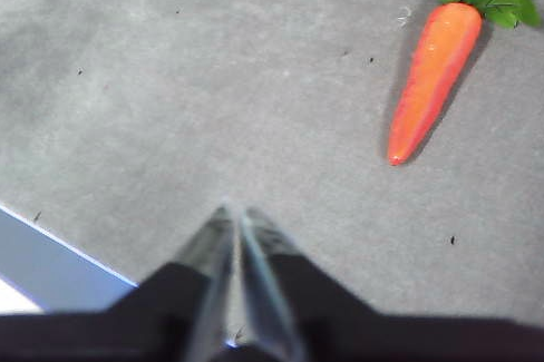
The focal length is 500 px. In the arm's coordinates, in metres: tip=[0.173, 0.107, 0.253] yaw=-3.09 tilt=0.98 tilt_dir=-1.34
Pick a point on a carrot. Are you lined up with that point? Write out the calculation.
Carrot: pixel (436, 76)
Going straight down, the gripper lands at: (328, 357)
Error right in the picture: about 0.101 m
Error up in the picture: about 0.186 m
Picture right, in the arm's axes = (cos(yaw), sin(yaw)) = (cos(-3.09), sin(-3.09)) = (-0.999, -0.052)
Picture up, in the arm's axes = (-sin(yaw), cos(yaw)) = (0.052, -0.999)
Move = error right * picture right + error up * picture up = 0.101 * (-0.999, -0.052) + 0.186 * (0.052, -0.999) = (-0.091, -0.191) m
New position = tip + move = (0.173, 0.107) + (-0.091, -0.191) = (0.082, -0.084) m
Length of the move = sqrt((-0.091)^2 + (-0.191)^2) = 0.212 m
Lined up (within 0.02 m)? 0.212 >= 0.02, so no
